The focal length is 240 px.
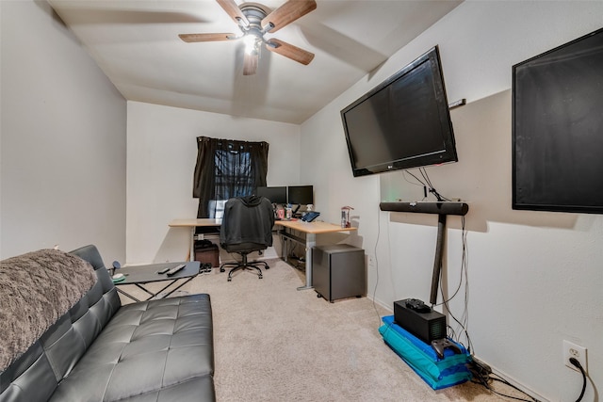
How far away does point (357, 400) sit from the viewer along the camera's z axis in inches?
51.8

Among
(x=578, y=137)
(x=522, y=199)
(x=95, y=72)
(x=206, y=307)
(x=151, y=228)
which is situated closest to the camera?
(x=578, y=137)

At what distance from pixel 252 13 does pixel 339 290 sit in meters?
2.59

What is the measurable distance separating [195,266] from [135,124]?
273cm

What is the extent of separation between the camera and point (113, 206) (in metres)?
3.03

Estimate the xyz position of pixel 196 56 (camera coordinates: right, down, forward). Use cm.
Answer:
(-106, -146, 238)

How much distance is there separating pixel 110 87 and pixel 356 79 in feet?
9.95

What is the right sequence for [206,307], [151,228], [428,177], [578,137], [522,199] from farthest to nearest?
[151,228], [428,177], [206,307], [522,199], [578,137]

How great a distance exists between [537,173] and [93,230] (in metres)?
3.63

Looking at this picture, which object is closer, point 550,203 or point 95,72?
point 550,203

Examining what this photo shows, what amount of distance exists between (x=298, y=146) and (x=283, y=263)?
7.24ft

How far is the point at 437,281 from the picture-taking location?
1723mm

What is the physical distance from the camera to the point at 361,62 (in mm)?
2469

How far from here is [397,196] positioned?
229cm

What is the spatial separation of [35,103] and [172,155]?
7.08 feet

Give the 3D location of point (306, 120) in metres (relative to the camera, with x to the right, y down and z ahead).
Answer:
(0.09, -1.46, 4.26)

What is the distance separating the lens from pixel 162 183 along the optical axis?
147 inches

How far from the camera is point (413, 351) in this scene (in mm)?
1550

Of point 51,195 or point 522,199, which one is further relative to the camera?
point 51,195

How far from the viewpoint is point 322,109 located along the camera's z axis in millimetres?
3688

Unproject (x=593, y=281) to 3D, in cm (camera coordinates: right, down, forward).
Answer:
(140, 39, 114)

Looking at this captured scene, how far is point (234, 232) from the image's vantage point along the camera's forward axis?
10.1ft

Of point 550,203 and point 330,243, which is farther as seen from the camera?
point 330,243
